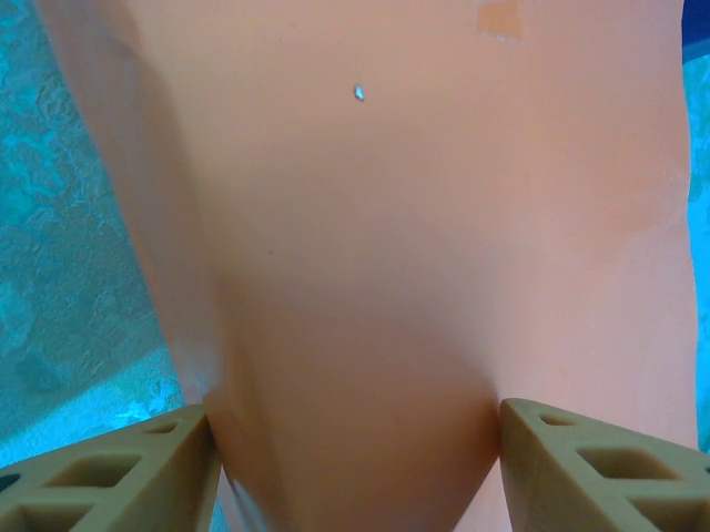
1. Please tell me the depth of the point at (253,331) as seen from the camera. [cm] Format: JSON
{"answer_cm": 8.6}
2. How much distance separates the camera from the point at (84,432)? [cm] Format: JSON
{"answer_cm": 10.6}
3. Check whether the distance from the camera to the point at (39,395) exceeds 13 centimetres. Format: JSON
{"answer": false}
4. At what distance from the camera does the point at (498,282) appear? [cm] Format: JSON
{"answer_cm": 11.5}
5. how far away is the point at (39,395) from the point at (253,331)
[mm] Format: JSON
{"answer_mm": 58}
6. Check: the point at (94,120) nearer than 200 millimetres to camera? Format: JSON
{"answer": true}
